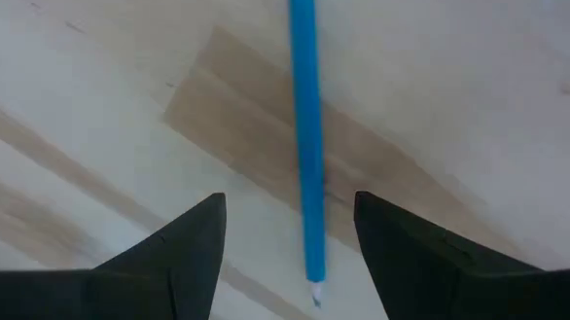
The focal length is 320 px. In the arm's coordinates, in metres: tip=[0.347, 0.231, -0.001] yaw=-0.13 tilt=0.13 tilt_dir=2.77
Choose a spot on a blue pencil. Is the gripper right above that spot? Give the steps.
Blue pencil: at (306, 118)
Going straight down, the gripper lands at: (291, 194)
Offset right in the picture ≈ 0.004 m
Offset up in the picture ≈ 0.029 m
Picture right, in the arm's axes = (cos(yaw), sin(yaw)) = (cos(-0.13), sin(-0.13)) = (0.992, -0.130)
Picture up, in the arm's axes = (-sin(yaw), cos(yaw)) = (0.130, 0.992)
Move = offset right × picture right + offset up × picture up = 0.004 × (0.992, -0.130) + 0.029 × (0.130, 0.992) = (0.008, 0.028) m
Goal = tip + move = (0.347, 0.231) + (0.008, 0.028) = (0.355, 0.259) m
Length of the move = √(0.008² + 0.028²) = 0.029 m
Lined up (within 0.02 m)? 0.029 ≥ 0.02, so no
